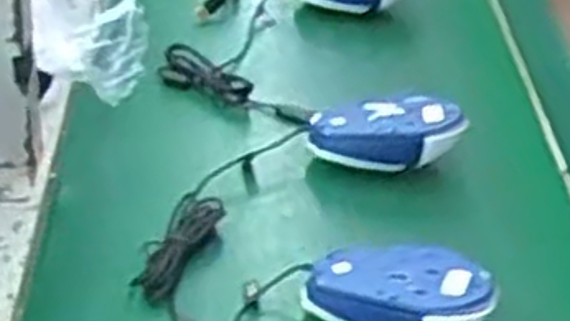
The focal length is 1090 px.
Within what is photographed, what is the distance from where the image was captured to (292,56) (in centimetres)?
102.3

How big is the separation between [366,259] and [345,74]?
1.233ft

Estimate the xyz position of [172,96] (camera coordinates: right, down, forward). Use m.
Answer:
(-0.096, -0.054, 0.920)

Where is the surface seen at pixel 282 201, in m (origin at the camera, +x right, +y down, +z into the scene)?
(-0.002, 0.031, 0.836)

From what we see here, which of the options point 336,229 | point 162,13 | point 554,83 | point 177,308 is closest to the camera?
point 177,308

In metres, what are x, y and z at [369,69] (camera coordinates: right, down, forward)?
(0.082, -0.088, 1.068)

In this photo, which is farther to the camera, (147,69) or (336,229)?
(147,69)

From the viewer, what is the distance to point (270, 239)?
79.1 centimetres

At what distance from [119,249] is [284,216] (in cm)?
12.5

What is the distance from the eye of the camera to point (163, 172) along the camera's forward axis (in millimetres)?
874

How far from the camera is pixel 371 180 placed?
0.846 m

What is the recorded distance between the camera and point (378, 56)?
42.09 inches

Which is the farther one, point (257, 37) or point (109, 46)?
point (257, 37)

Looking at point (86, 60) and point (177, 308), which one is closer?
point (177, 308)

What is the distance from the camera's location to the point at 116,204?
2.776 ft

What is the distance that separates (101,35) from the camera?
0.931 m

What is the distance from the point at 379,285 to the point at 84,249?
24.0 centimetres

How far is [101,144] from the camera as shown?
882 mm

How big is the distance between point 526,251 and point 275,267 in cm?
18.9

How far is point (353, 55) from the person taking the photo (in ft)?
3.516

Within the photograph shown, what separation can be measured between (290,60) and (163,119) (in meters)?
0.163

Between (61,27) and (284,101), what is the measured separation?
198 millimetres

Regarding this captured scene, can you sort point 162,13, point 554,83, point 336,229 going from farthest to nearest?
point 162,13
point 554,83
point 336,229
